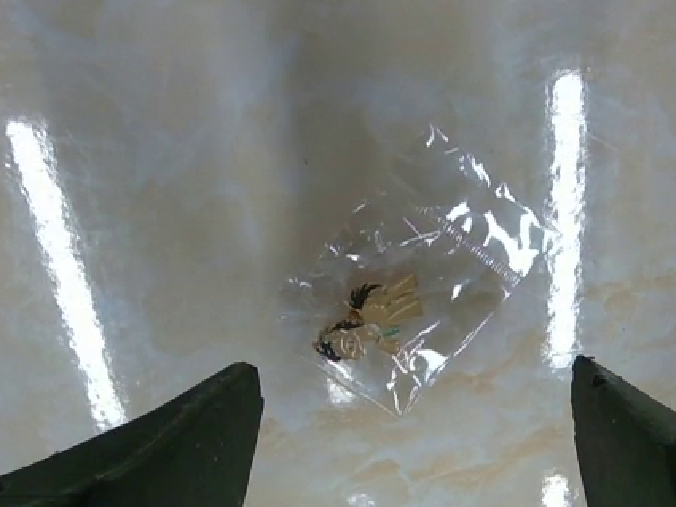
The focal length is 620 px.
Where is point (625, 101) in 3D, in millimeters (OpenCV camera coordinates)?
(73, -39, 154)

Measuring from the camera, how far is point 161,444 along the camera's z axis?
0.316 ft

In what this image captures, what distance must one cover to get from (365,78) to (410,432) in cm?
10.1

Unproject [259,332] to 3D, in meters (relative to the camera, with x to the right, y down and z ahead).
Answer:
(-0.021, 0.021, 0.171)

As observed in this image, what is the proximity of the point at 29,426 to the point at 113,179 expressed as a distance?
0.075 m

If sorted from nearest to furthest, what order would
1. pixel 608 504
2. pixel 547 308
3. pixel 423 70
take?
pixel 608 504 → pixel 423 70 → pixel 547 308

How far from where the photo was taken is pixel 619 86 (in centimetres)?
15.3

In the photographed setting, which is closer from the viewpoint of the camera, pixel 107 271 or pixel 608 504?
pixel 608 504

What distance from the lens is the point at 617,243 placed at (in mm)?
166

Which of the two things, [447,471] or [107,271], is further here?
[447,471]

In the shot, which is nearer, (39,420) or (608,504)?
(608,504)

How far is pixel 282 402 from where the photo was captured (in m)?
0.178

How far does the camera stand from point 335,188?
0.160 m

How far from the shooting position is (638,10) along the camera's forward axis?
5.82 inches

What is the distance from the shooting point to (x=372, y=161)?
158 millimetres

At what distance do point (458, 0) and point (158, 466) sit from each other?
0.118 m

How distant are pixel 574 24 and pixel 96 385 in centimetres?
15.5

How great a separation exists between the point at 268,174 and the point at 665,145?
104mm

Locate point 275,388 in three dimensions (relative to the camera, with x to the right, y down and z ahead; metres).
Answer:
(-0.018, 0.038, 0.176)

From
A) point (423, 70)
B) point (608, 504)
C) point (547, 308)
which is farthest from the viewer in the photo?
point (547, 308)

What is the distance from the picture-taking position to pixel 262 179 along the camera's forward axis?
0.158 metres

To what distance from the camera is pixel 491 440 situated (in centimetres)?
18.5

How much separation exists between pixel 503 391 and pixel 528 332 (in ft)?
0.066
